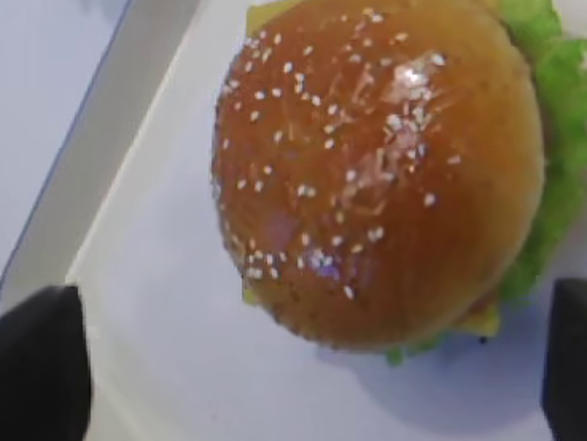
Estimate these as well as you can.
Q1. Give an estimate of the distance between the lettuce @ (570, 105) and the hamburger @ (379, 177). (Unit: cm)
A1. Around 6.7 cm.

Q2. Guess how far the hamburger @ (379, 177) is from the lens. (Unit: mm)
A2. 158 mm, roughly.

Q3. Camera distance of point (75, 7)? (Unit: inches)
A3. Maybe 14.2 in.

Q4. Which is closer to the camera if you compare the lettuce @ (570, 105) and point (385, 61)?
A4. The closer one is point (385, 61).

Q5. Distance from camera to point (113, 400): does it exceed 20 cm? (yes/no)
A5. Yes

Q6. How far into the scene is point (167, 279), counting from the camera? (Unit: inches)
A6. It's 12.3 in away.

